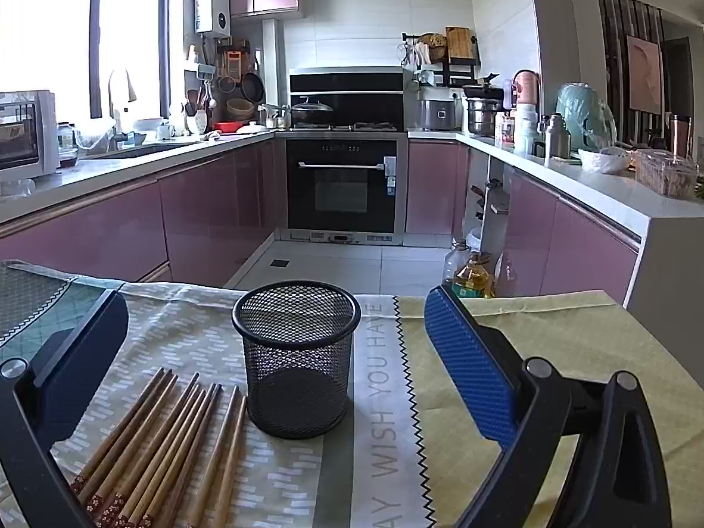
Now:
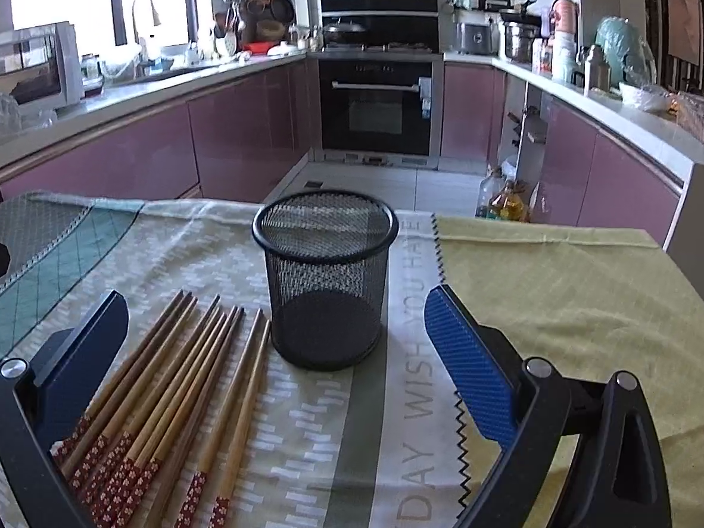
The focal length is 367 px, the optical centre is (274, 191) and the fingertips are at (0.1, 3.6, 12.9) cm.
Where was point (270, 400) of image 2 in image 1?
[249, 465]
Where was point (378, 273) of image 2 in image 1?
[344, 354]
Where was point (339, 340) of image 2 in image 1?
[311, 411]
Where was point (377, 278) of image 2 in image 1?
[343, 358]
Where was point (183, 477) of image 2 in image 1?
out of view
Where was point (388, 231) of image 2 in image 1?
[351, 318]
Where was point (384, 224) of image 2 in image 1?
[348, 311]
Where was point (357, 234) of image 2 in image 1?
[324, 321]
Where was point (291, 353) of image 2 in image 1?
[267, 424]
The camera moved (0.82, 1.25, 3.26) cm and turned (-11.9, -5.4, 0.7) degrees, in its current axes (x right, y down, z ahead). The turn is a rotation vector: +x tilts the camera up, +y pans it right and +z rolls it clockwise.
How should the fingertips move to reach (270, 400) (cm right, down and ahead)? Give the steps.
Match in image 1: (249, 465)
Lens distortion: too large to triangulate
Depth by eye ≈ 20.4 cm
Right of the camera ≈ -0.2 cm
Down from the camera ≈ 13.2 cm
Offset = (right, down, depth) - fingertips = (-0.2, 13.2, 20.4) - (0.1, 3.6, 12.9) = (-0.3, 9.6, 7.5) cm
Between the fingers? no
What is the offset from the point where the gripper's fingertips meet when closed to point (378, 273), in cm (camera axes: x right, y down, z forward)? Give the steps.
Match in image 1: (344, 354)
Lens distortion: too large to triangulate
Depth by eye ≈ 20.5 cm
Right of the camera ≈ 6.1 cm
Down from the camera ≈ 4.8 cm
Offset = (right, down, depth) - fingertips = (6.1, 4.8, 20.5) - (0.1, 3.6, 12.9) = (6.0, 1.2, 7.6) cm
Between the fingers? no
